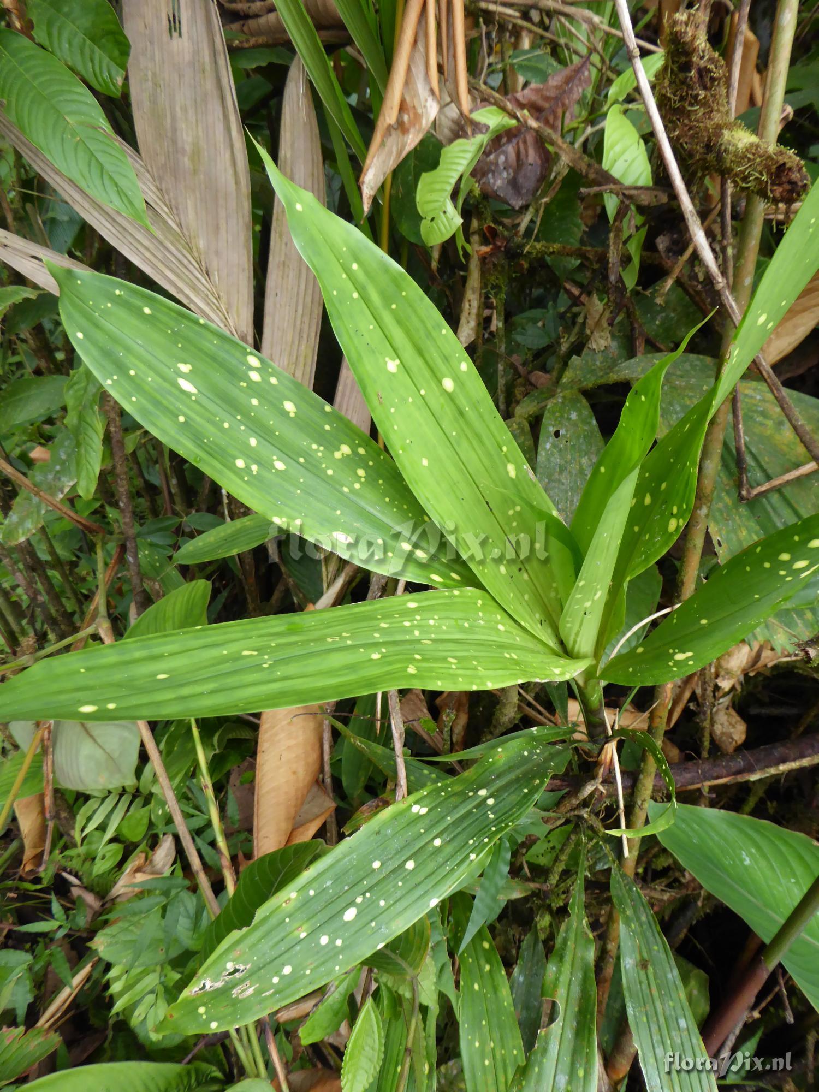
(1) Compared to 4 cm, is the spotted green leaf @ (433,410) wider? Yes or no?
Solution: yes
(2) Confirm or deny: the curled dry leaf @ (401,117) is wider than 6 cm. Yes or no?
Solution: no
(3) Which of these is closer to the viewer: the pale tan dried sheath @ (284,256) or the curled dry leaf @ (401,117)?
Solution: When the pale tan dried sheath @ (284,256) and the curled dry leaf @ (401,117) are compared by distance to the camera, the closer is the curled dry leaf.
(4) Which of the leaf with hole @ (362,892) and the green moss clump is at the greater distance from the camera?
Solution: In this photo, of the leaf with hole @ (362,892) and the green moss clump, the more distant one is the green moss clump.
(5) Any idea how far the spotted green leaf @ (433,410) is from the pale tan dried sheath @ (284,256) in cm?
Solution: A straight line from the spotted green leaf @ (433,410) to the pale tan dried sheath @ (284,256) would be 23.1 cm long.
